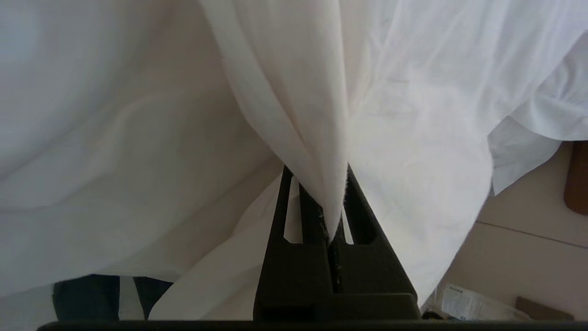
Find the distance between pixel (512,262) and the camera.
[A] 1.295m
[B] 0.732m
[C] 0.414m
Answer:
[B] 0.732m
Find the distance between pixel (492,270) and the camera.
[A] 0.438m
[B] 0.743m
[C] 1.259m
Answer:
[B] 0.743m
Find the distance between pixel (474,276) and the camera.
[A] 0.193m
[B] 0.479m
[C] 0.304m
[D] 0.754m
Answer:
[D] 0.754m
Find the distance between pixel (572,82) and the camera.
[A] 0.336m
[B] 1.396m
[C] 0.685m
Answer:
[A] 0.336m
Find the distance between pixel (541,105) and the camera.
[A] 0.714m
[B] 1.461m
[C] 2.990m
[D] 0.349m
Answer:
[D] 0.349m
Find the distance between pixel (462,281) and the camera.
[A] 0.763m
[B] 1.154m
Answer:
[A] 0.763m
